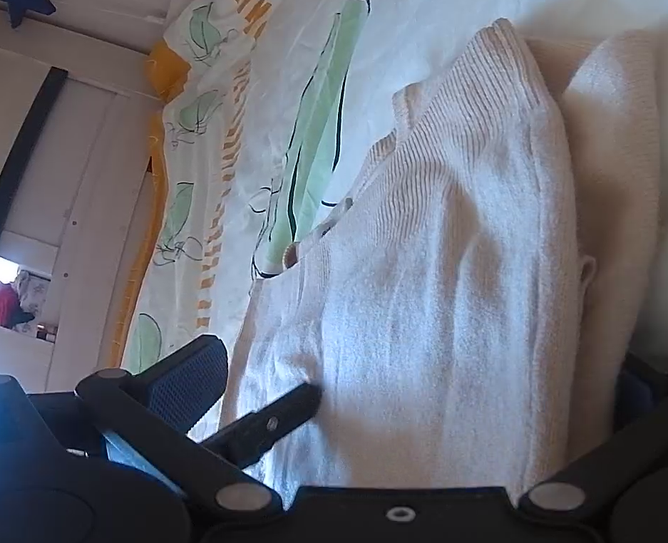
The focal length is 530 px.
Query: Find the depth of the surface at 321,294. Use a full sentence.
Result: From the viewpoint of this photo, the surface at 321,294 is 28.4 centimetres away.
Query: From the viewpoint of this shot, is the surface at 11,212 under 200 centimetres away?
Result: yes
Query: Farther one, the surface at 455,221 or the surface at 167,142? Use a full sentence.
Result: Between the surface at 455,221 and the surface at 167,142, the one lying at greater depth is the surface at 167,142.
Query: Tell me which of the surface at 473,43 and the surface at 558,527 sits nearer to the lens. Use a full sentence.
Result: Between the surface at 473,43 and the surface at 558,527, the one that comes first in depth is the surface at 558,527.
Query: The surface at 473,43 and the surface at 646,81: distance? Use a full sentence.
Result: The surface at 473,43 and the surface at 646,81 sit about 7.7 centimetres from each other.
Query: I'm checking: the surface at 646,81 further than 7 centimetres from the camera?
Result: yes
